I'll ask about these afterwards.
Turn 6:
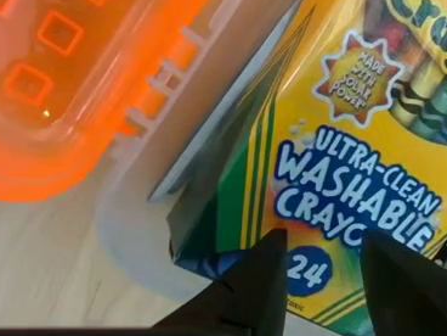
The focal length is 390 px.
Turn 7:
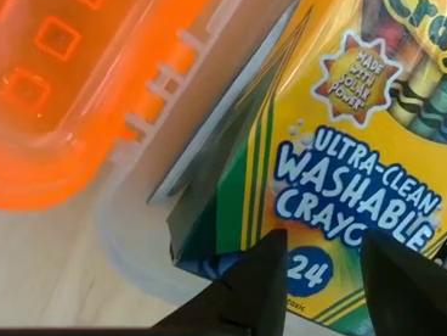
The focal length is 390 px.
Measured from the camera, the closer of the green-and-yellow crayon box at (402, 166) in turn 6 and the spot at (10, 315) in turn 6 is the green-and-yellow crayon box at (402, 166) in turn 6.
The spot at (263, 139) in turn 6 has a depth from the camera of 9.9cm.
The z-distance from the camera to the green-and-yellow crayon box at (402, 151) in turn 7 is 9.9cm.
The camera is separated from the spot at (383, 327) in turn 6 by 8.1cm.
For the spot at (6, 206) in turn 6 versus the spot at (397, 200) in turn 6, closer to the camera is the spot at (397, 200) in turn 6.
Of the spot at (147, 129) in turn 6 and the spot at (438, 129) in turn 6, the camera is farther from the spot at (147, 129) in turn 6.
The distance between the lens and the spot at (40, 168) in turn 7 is 12.7cm.
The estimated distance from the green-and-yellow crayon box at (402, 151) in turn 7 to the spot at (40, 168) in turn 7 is 10.6cm.
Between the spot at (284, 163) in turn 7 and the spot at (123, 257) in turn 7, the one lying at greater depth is the spot at (123, 257) in turn 7.
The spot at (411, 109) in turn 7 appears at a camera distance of 9.7cm.
